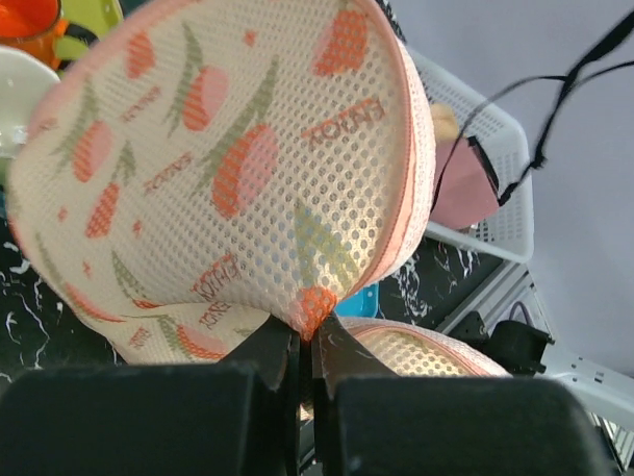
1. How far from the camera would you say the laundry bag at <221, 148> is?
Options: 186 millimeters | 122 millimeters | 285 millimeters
122 millimeters
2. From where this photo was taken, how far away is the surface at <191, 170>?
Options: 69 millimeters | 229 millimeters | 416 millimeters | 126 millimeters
126 millimeters
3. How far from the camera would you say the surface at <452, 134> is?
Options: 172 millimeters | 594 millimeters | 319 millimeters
594 millimeters
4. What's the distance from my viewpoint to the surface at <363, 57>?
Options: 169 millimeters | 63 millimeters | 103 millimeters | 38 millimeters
103 millimeters
